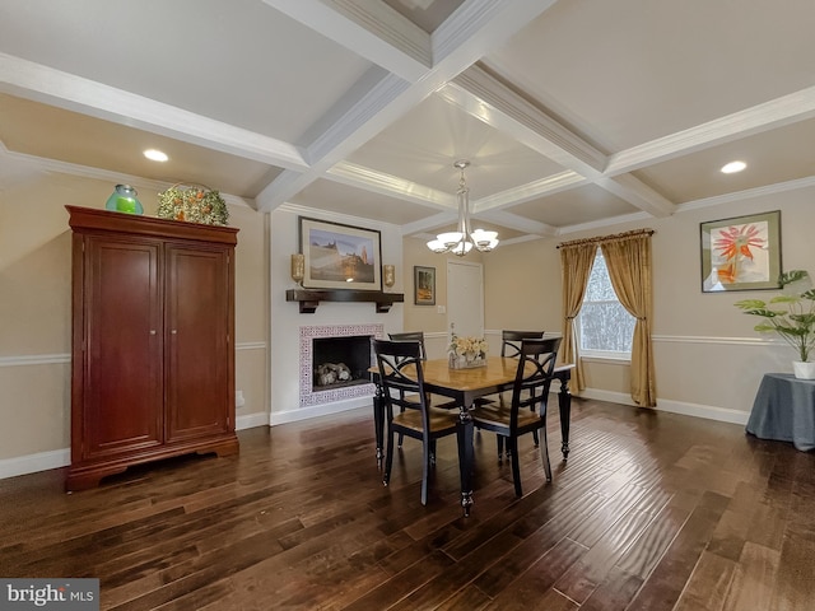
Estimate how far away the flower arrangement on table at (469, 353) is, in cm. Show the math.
Edges: (447, 351), (487, 351)
True span ≈ 30.7 cm
Span in pixels = 487 - 447 = 40 px
Focal length ≈ 350 px
Depth = focal length × true span / span in pixels = 350 × 30.7 / 40 = 268.6 cm
